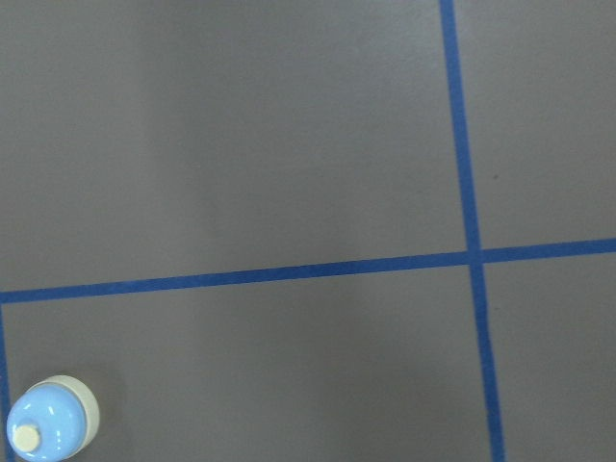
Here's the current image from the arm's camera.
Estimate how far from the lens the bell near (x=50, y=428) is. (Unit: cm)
about 32.3 cm
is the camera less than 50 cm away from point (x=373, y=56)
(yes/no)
yes
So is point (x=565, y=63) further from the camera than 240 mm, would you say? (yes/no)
yes
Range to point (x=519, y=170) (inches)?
about 12.8 in
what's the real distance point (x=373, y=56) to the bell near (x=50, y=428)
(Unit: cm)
about 36.6 cm
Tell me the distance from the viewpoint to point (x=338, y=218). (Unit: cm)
about 34.1 cm
